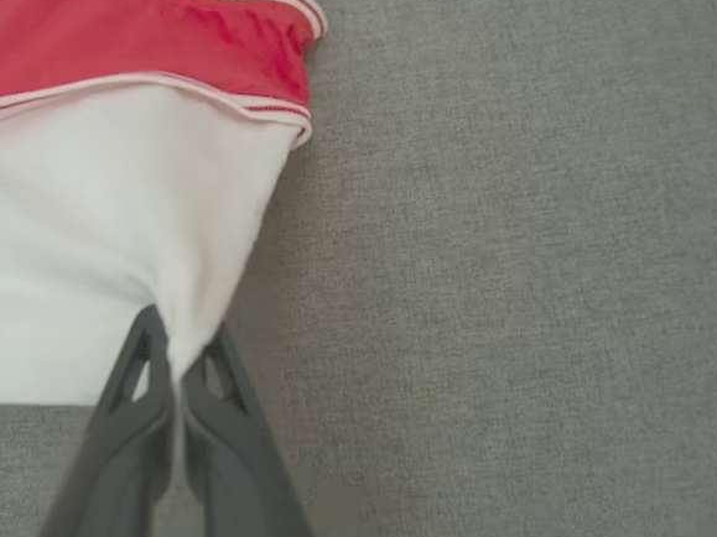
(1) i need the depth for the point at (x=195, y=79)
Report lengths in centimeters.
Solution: 21.2 cm
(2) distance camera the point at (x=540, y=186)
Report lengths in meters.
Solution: 0.232 m
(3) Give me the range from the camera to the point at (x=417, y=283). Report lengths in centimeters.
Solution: 21.9 cm
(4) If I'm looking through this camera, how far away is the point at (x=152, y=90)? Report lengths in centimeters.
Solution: 18.1 cm
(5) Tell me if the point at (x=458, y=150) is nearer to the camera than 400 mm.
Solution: Yes
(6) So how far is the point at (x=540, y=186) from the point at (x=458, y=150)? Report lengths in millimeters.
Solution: 30 mm
